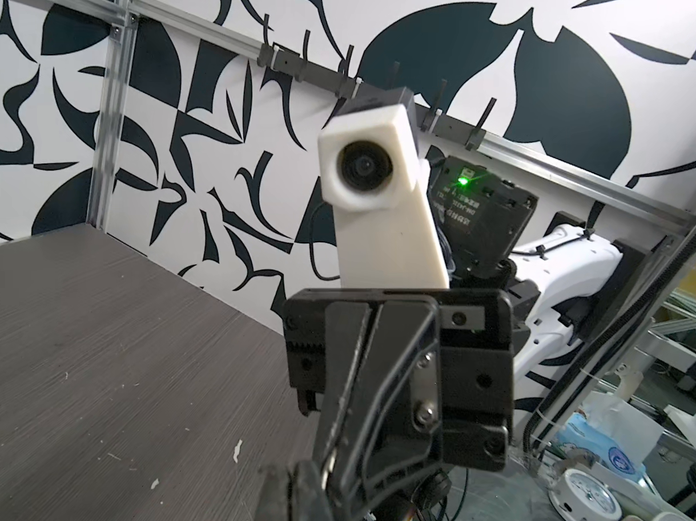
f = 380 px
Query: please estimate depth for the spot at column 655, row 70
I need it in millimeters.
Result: approx. 615 millimeters
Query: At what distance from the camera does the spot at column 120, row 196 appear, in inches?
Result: approx. 32.7 inches
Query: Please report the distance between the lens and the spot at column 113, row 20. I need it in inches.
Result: approx. 27.0 inches
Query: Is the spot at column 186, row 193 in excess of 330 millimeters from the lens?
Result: yes
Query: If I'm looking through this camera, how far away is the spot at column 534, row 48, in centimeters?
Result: approx. 63.0 centimeters
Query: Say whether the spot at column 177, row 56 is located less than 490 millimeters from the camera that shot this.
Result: no
